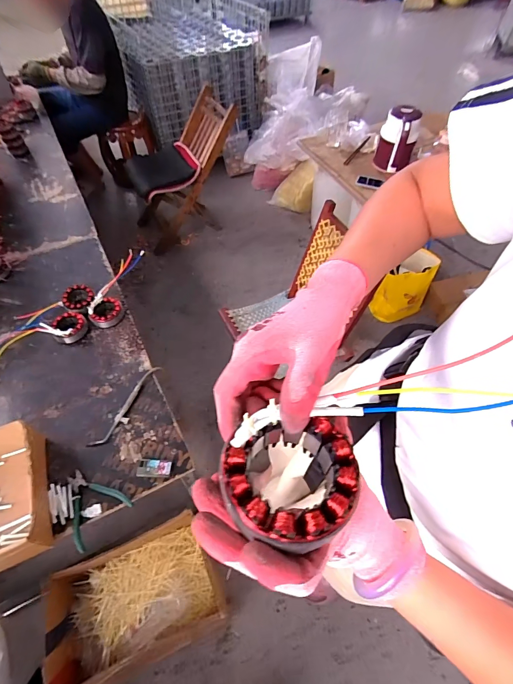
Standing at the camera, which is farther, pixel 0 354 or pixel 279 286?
pixel 279 286

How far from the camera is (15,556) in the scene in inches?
23.45

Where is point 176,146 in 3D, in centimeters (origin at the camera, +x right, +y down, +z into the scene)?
(-43.3, -106.4, 189.5)

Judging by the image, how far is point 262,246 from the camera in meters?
1.956

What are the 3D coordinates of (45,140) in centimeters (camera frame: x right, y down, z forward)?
(-95.7, -91.3, 158.3)

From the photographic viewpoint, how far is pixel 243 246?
1986 mm

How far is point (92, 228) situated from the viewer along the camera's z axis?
3.950ft

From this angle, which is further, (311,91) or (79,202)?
(311,91)

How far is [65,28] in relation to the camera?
5.791ft

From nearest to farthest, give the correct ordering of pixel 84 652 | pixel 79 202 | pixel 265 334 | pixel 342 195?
pixel 265 334 → pixel 84 652 → pixel 79 202 → pixel 342 195

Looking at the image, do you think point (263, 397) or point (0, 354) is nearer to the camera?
point (263, 397)

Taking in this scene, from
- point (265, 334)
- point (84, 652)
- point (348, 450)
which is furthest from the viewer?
point (84, 652)

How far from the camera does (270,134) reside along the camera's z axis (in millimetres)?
1906

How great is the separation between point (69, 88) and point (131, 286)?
3.547 ft

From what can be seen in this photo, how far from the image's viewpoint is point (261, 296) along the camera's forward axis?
1.787 m

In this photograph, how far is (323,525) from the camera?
19.5 cm

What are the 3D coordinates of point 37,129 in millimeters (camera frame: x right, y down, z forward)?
(-1040, -1009, 1658)

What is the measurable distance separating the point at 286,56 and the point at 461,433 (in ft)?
8.091

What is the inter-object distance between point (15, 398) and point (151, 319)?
898 millimetres

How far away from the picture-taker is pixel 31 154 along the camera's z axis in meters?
1.533

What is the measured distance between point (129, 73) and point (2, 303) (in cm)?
174.8

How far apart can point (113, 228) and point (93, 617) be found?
1864 mm

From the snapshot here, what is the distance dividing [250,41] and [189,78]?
0.381m
